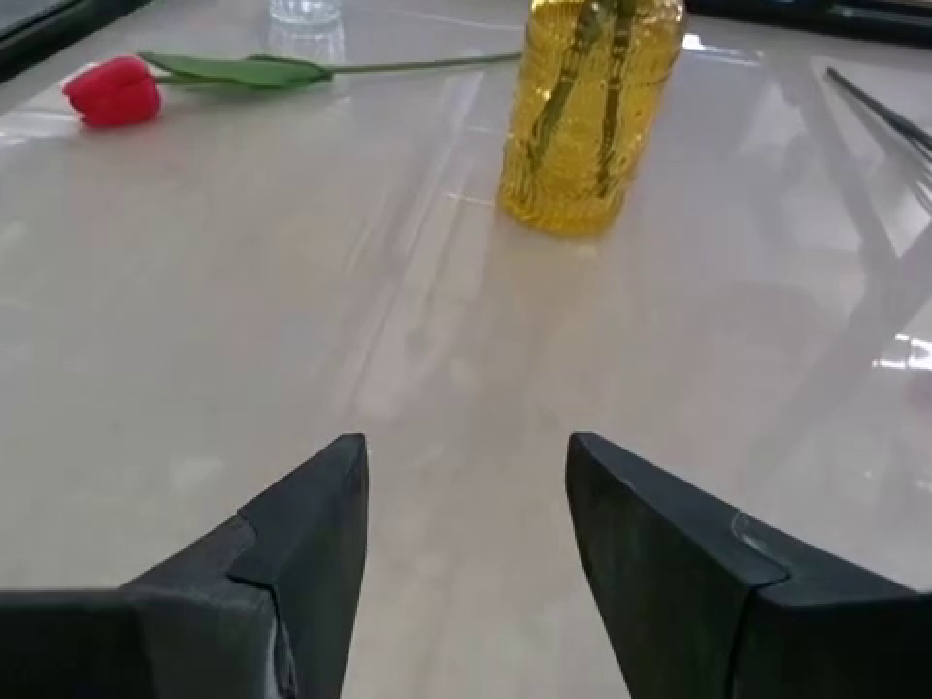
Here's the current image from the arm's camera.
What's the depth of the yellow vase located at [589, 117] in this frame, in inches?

10.4 in

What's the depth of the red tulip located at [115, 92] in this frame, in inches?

13.2 in

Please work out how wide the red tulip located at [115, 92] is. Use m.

0.046 m

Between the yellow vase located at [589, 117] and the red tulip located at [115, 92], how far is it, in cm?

24.8 cm

